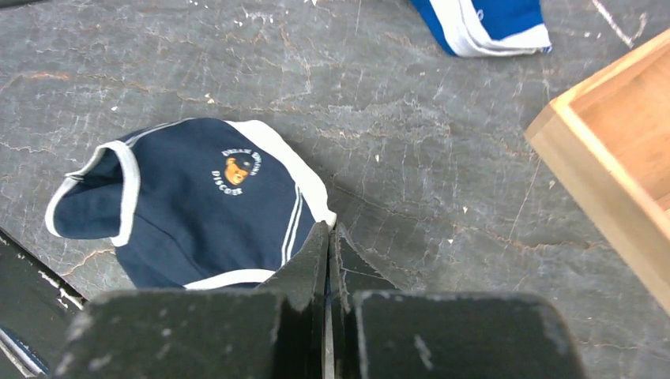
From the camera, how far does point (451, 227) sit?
237 millimetres

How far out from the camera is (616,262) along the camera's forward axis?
0.209 metres

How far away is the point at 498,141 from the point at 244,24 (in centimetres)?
24.5

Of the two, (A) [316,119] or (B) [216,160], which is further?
(A) [316,119]

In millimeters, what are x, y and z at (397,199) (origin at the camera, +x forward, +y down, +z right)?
(250, 6, 47)

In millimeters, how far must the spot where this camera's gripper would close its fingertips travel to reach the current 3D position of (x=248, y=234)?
106

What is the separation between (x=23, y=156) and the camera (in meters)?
0.355

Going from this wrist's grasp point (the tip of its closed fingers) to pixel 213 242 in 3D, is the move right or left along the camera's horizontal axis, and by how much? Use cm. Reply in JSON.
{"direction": "left", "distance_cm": 8.2}

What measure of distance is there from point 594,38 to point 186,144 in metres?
0.301

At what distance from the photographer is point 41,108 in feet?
1.188

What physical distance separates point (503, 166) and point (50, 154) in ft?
1.384

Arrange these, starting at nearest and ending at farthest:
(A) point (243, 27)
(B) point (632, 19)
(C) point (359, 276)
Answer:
(C) point (359, 276), (B) point (632, 19), (A) point (243, 27)

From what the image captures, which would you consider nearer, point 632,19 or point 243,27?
point 632,19

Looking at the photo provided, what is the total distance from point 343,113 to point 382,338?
253mm

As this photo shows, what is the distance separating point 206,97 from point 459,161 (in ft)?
0.740

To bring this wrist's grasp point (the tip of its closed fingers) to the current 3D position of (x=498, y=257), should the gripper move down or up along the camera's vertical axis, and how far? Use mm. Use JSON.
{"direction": "down", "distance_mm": 27}

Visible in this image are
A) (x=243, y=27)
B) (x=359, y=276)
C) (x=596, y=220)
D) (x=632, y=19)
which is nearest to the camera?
(x=359, y=276)

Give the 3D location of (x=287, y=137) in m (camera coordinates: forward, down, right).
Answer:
(0.281, -0.044, -0.037)

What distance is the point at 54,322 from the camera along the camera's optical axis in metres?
0.304

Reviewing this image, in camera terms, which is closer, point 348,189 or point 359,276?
point 359,276

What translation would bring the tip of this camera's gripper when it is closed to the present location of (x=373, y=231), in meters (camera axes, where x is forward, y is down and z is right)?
(0.100, 0.013, 0.031)

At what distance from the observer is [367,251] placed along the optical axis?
0.248 m

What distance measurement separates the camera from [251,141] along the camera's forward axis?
0.848ft

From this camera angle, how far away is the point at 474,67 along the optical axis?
25.4 cm

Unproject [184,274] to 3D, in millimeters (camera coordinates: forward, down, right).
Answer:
(235, 58, -103)

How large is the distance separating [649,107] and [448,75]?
0.128 metres

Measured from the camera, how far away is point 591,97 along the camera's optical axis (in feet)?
0.667
